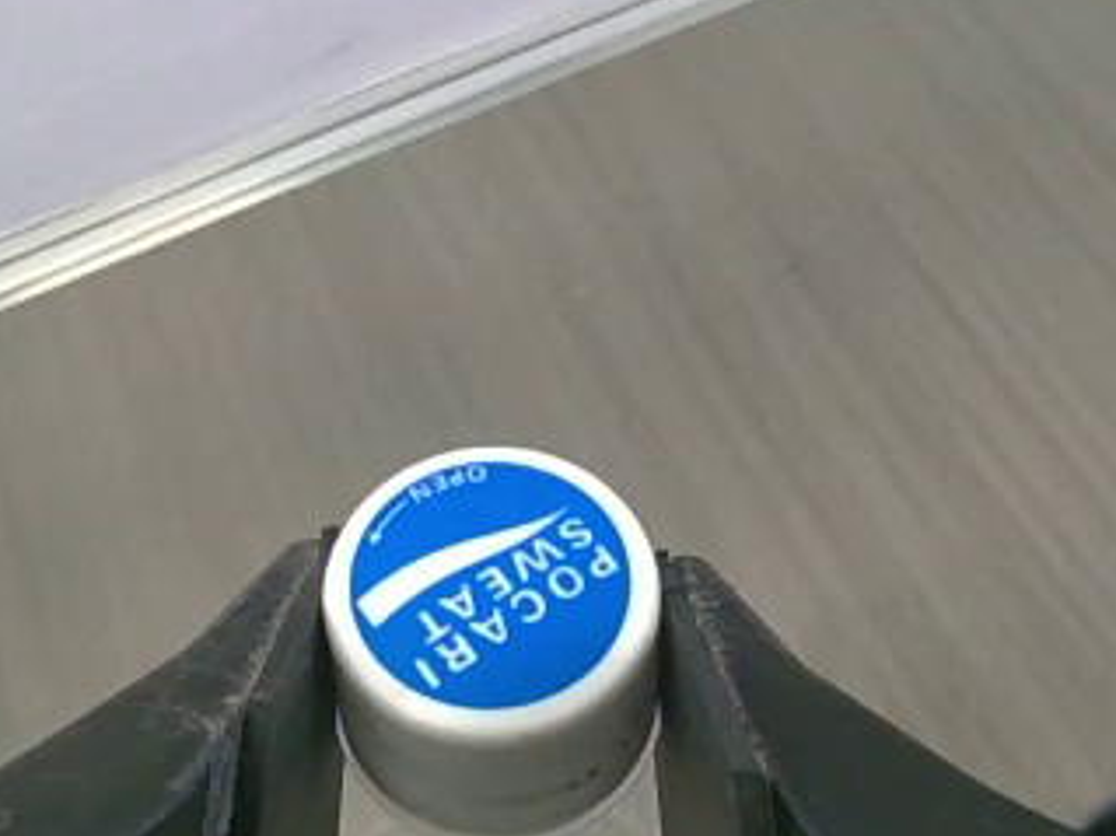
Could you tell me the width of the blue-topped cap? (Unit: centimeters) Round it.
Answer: Approximately 3 cm
